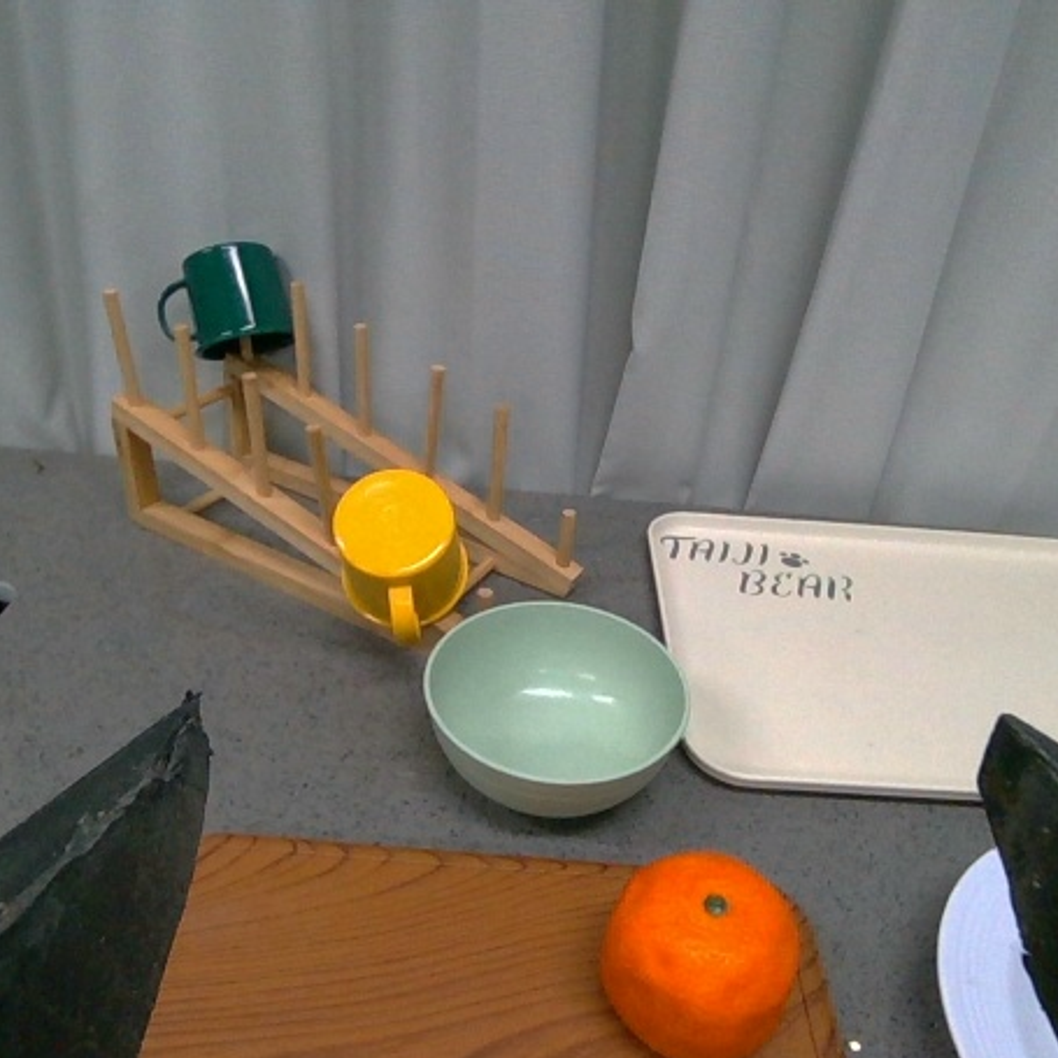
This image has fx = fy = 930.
Estimate the camera's range to the orange. Use cm. Reply in plain English. -> It's about 32.9 centimeters away.
Looking at the picture, what's the actual width of the orange in cm? Reply in plain English. -> 7.0 centimeters
